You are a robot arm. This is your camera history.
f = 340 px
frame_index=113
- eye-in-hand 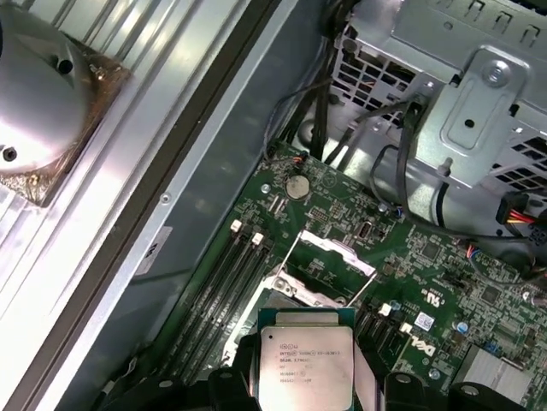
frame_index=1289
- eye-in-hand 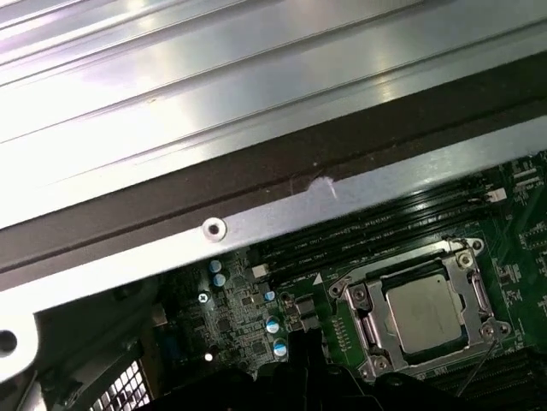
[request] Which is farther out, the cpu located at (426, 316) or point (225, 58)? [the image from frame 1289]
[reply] point (225, 58)
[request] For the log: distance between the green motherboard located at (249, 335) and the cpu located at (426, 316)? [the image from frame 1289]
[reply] 11.1 cm
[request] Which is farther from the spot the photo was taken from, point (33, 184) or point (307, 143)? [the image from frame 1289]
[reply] point (33, 184)
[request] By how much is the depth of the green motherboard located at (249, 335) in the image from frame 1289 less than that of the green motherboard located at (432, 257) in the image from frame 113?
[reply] 6.3 cm
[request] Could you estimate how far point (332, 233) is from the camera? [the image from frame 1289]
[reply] 21.5 cm
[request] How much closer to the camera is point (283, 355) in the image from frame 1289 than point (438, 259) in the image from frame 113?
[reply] 6.6 cm
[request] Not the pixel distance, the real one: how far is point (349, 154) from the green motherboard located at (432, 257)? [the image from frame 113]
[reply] 11.2 cm
